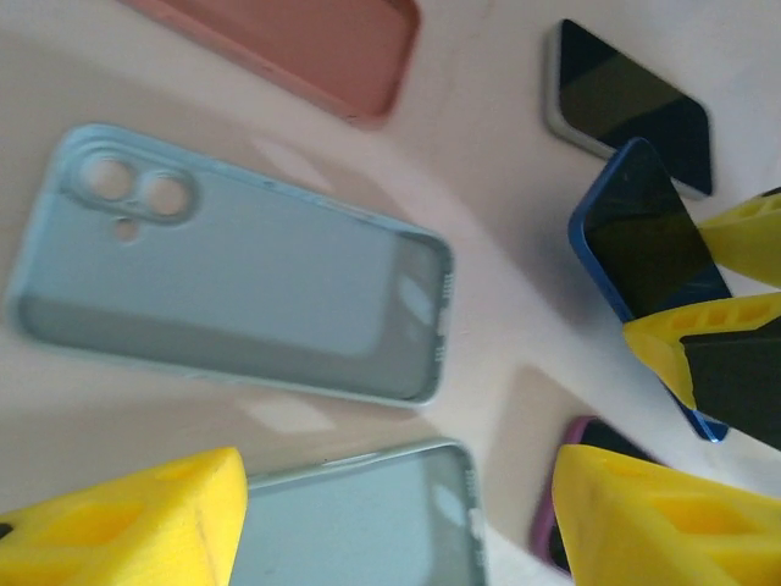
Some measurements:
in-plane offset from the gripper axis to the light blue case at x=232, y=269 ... 6 cm to the left, 0 cm up
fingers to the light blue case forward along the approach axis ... 9 cm
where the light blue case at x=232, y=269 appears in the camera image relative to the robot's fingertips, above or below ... above
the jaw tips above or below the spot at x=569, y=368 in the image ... below
